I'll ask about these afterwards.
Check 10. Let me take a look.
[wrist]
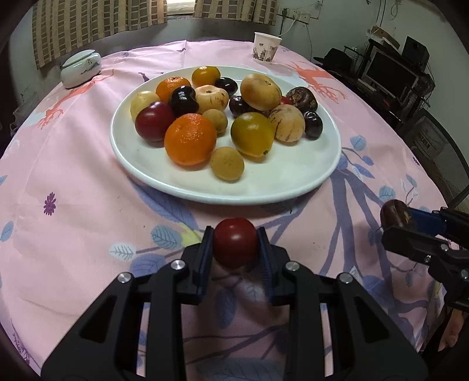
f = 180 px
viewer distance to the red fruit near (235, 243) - 10.2cm.
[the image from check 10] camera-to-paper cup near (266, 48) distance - 34.6cm.
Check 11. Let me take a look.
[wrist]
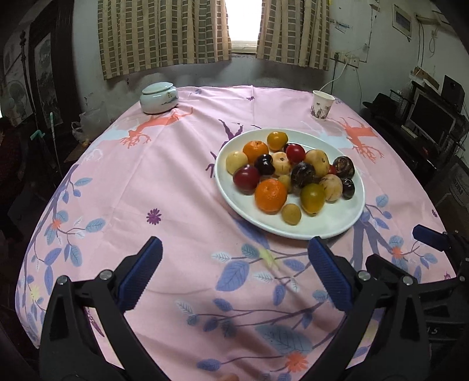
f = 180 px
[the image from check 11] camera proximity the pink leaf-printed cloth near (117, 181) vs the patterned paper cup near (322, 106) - The pink leaf-printed cloth.
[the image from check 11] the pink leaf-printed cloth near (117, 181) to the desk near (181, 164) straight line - 13.4cm.
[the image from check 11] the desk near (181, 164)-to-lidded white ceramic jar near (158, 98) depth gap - 15.7cm.
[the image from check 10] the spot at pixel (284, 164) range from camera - 17.0cm.
